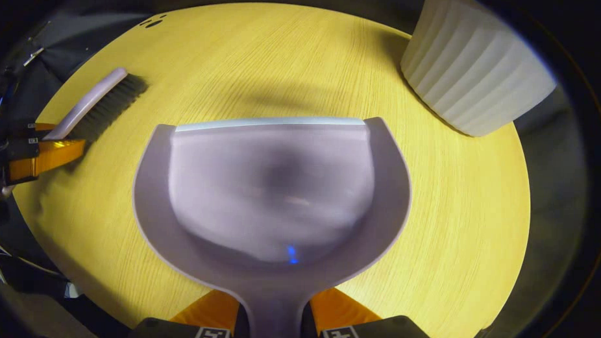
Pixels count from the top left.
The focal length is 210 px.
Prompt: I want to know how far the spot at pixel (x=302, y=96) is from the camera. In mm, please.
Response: 242 mm.

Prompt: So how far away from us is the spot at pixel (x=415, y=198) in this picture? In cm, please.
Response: Around 21 cm.

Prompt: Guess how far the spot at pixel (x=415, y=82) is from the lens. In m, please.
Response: That's 0.23 m.

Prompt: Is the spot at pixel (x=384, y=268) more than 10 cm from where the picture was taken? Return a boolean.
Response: true

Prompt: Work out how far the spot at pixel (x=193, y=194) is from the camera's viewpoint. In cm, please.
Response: 15 cm, roughly.

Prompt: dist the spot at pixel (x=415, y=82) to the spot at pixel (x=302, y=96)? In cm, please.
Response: They're about 16 cm apart.

